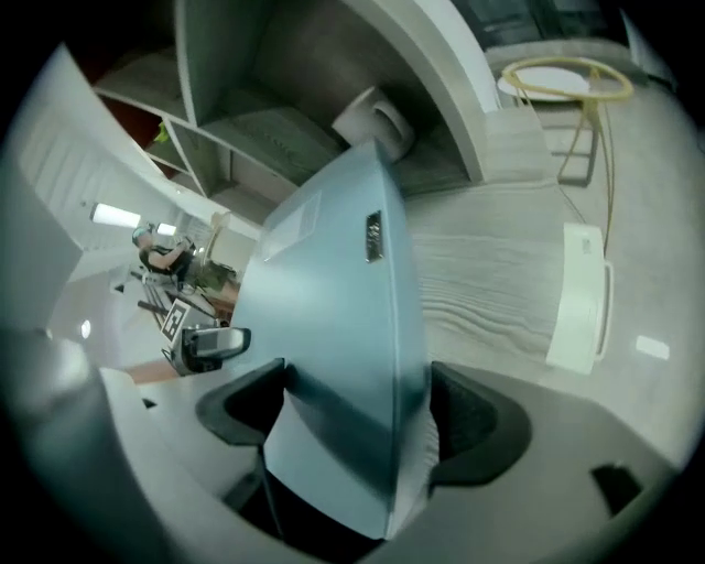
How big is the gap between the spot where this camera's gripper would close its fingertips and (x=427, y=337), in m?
0.060

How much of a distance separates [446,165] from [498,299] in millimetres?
140

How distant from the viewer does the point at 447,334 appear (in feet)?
0.337

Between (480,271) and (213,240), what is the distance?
1.538 metres

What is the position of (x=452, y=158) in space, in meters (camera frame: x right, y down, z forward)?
(0.100, -0.129, 0.136)

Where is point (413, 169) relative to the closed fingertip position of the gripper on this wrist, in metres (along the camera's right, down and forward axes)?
(0.075, -0.188, 0.064)

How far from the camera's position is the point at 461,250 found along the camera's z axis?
0.112 meters

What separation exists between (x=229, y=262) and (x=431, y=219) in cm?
151.2

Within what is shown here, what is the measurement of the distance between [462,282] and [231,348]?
21.6cm

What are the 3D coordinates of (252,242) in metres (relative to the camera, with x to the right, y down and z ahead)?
(-0.918, -0.347, 1.322)

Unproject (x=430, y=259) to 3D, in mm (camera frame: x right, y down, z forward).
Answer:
(60, -18, 128)

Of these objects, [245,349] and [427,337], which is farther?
[245,349]

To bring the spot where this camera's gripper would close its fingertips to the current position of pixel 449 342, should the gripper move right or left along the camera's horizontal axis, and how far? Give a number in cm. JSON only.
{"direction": "right", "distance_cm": 7.0}

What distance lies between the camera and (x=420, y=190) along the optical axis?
15.5 centimetres

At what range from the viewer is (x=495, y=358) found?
0.078 m

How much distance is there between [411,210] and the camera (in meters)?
0.157

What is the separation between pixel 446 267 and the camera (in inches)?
4.59

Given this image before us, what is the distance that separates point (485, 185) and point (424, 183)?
6.3 cm

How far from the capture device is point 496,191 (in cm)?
10.0

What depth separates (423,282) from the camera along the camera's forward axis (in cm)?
12.7

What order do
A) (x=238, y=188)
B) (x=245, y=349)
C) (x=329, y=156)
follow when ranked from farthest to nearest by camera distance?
(x=238, y=188), (x=329, y=156), (x=245, y=349)

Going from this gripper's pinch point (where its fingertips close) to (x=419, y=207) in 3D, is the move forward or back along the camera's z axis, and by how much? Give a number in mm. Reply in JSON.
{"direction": "forward", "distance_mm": 44}

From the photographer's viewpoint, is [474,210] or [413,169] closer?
[474,210]

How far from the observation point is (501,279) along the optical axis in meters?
0.088

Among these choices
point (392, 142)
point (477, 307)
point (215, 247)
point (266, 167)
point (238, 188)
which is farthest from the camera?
point (215, 247)

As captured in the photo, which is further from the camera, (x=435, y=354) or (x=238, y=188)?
(x=238, y=188)

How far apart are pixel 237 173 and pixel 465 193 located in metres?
0.795
